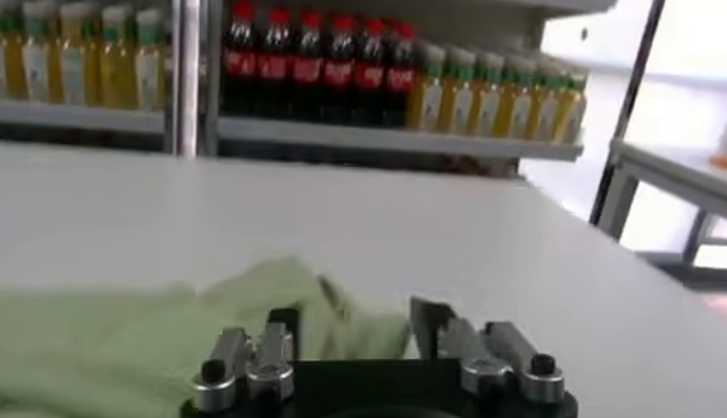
Tell me the distance between the camera and point (109,302). I need it in inches. -> Roughly 12 in.
quick q: point (261,237) under 7.7 in from the cam? True or false? -> false
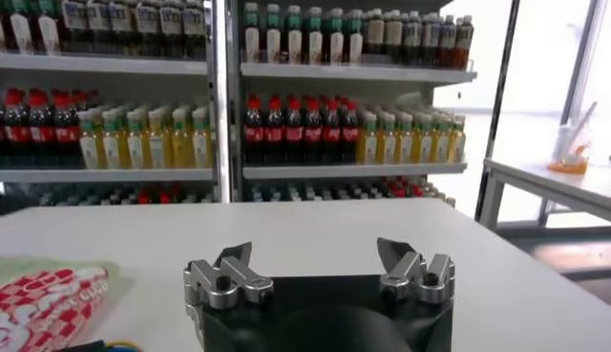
Tell me the distance between the camera and point (27,231). I need it in inches. -> Roughly 19 in.
quick q: point (17,302) under 8 in from the cam? True or false? -> false
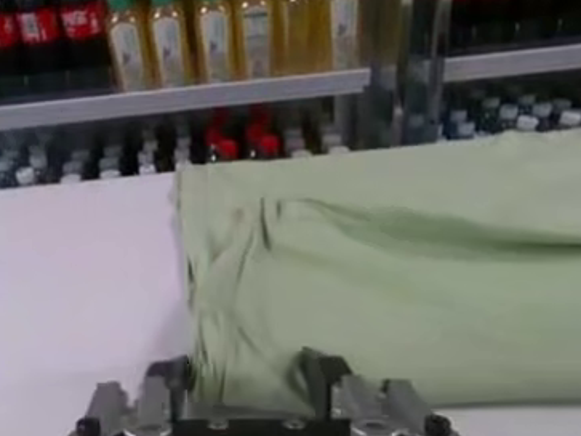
Tell me the distance between the camera and point (140,308). I need it in inches. -> Roughly 11 in.
quick q: point (232,90) under 17 in from the cam? True or false? -> false
